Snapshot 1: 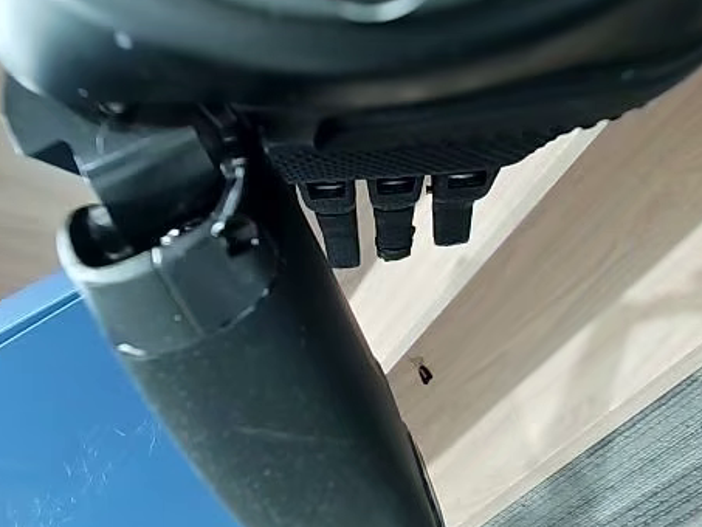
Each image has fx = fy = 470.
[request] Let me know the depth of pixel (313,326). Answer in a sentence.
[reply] Pixel (313,326) sits about 7.0 centimetres away.
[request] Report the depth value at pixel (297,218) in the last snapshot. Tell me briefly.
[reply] Maybe 7.0 centimetres.
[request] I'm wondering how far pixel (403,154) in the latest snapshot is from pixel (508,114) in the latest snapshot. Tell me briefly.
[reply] 1.6 centimetres
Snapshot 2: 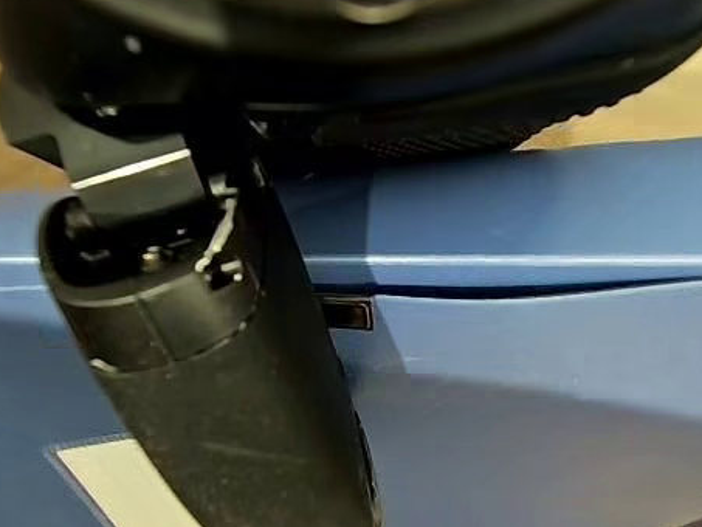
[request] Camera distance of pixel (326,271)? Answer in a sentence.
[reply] I'd say 8.3 centimetres.
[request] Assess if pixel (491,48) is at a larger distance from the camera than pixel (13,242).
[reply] no
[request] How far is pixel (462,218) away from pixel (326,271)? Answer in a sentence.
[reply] My estimate is 2.6 centimetres.
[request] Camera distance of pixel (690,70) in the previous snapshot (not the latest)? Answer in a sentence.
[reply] Pixel (690,70) in the previous snapshot (not the latest) sits about 6.5 centimetres away.
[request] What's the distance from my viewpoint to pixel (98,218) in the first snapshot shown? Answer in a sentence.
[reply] I'd say 6.2 centimetres.
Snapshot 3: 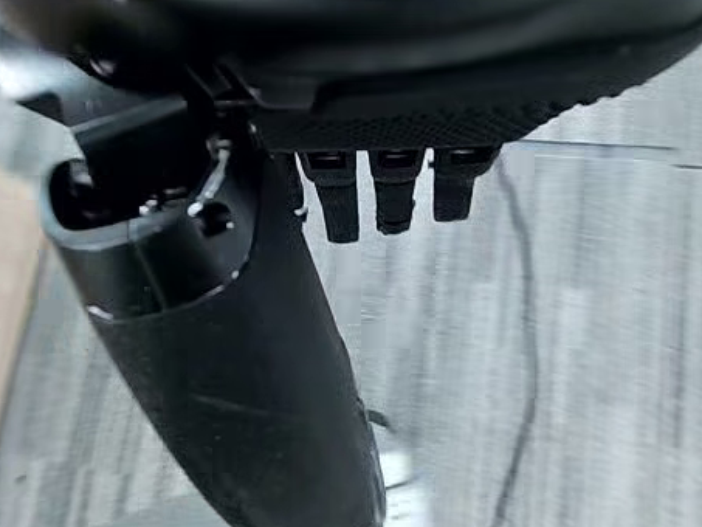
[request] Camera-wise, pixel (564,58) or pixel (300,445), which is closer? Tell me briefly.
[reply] Going with pixel (564,58).
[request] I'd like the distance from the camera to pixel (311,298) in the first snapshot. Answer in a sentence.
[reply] It's about 7.1 centimetres away.
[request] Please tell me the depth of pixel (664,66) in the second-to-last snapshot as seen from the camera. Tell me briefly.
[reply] 6.5 centimetres.
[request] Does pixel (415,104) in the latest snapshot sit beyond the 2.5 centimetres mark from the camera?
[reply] yes
